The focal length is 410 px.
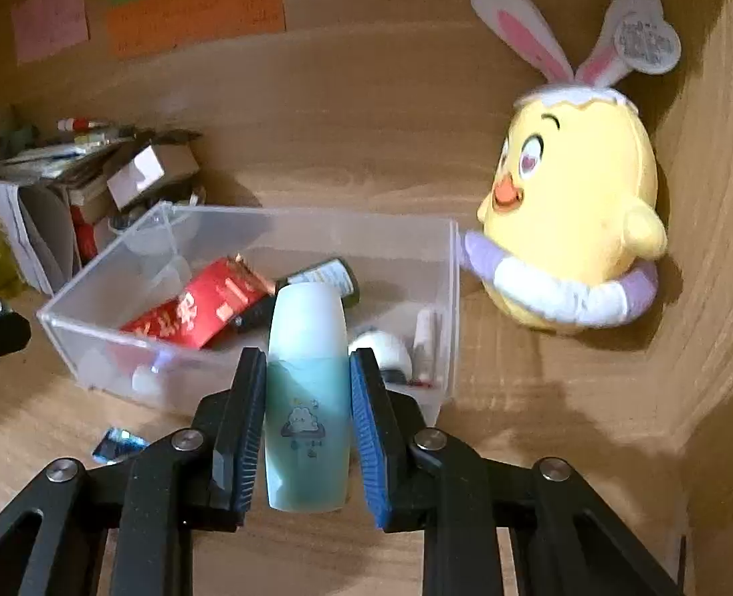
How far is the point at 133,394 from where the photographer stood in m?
0.250

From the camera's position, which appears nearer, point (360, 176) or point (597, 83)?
point (597, 83)

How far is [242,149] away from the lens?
39.5 cm

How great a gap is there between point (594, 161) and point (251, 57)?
0.312 metres

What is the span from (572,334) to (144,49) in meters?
0.491

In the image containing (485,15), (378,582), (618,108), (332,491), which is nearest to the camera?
(332,491)

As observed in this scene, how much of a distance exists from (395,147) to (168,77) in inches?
9.83

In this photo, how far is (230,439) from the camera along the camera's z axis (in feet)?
0.260

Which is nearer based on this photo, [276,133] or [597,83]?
[597,83]

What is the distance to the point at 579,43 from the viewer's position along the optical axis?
0.276 meters

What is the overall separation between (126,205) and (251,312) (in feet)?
0.665

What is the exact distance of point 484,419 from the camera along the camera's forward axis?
0.825 ft

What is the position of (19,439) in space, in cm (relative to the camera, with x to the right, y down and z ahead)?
(-25.1, 11.6, 21.4)

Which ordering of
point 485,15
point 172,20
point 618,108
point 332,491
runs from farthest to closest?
point 172,20 > point 485,15 > point 618,108 > point 332,491

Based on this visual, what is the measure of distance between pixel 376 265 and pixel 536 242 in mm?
134

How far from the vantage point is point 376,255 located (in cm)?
32.8

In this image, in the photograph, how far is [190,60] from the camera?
13.33 inches

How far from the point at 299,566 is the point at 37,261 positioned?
1.209 ft

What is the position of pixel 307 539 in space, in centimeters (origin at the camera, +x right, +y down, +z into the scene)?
(-2.6, 12.9, 19.1)

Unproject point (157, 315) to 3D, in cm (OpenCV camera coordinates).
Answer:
(-16.3, 1.6, 29.6)

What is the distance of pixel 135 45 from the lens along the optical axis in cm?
32.8

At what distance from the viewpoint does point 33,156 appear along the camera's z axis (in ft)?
1.030

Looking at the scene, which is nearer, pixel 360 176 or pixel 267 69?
pixel 267 69
